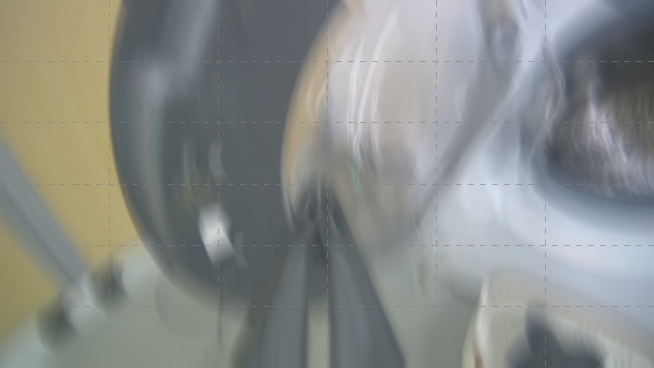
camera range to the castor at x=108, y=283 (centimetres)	68.4
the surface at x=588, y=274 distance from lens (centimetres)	42.9
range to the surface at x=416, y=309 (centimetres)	60.1
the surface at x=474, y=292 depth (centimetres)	60.0
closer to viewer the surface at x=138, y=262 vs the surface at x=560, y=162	surface at x=560, y=162
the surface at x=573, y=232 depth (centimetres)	43.0
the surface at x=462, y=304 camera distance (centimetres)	59.9
